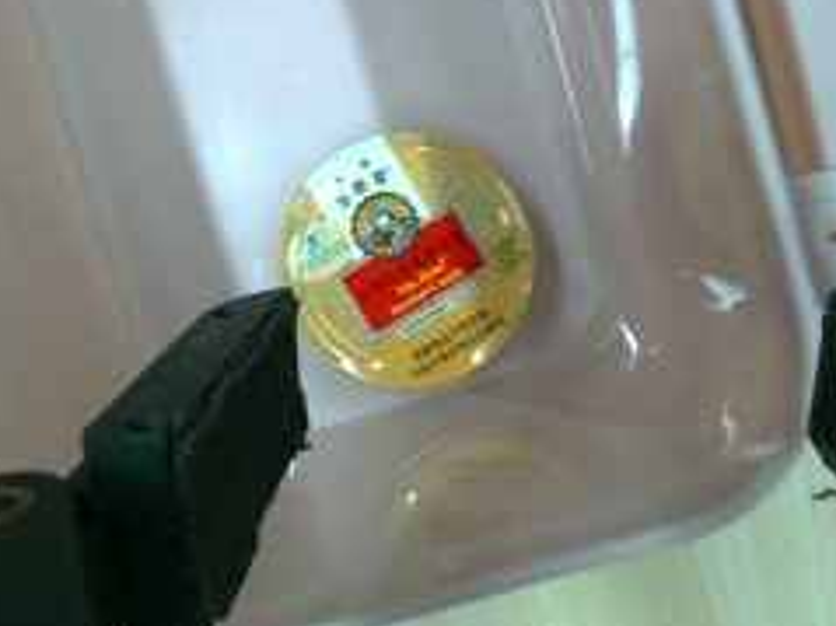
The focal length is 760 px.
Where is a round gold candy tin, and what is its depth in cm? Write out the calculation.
Location: (411, 257)
Edge pixels: (409, 134), (409, 386)
Span in pixels = 386 - 134 = 252 px
Real span: about 6.8 cm
Distance = focal length * real span / span in pixels = 760 * 6.8 / 252 = 20.5 cm
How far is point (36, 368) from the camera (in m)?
0.23
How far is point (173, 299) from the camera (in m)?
0.23
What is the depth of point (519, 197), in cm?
23.0
